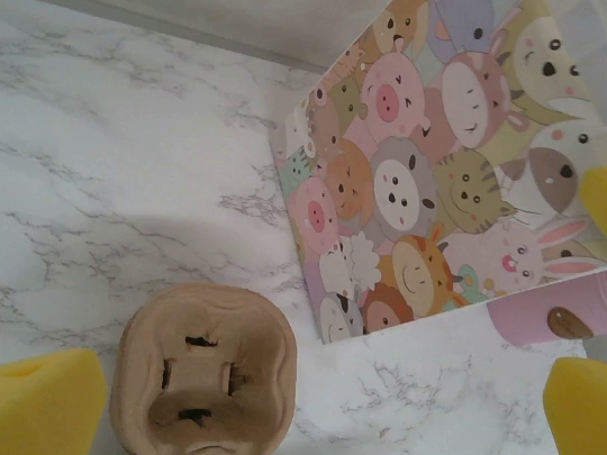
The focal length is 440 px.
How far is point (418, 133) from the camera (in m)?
0.282
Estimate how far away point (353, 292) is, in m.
0.354
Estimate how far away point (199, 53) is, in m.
0.425
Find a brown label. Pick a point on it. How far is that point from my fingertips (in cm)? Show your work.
Where the fingertips would meet: at (325, 376), depth ≈ 9.5 cm
Brown label: at (563, 322), depth ≈ 48.7 cm
Ahead = object depth - fingertip depth = 48.7 - 9.5 = 39.2 cm
Right of the fingertips ≈ 26.9 cm
Down from the fingertips ≈ 6.3 cm
Total distance = √(ahead² + right² + down²) = √(39.2² + 26.9² + 6.3²) = 48.0 cm
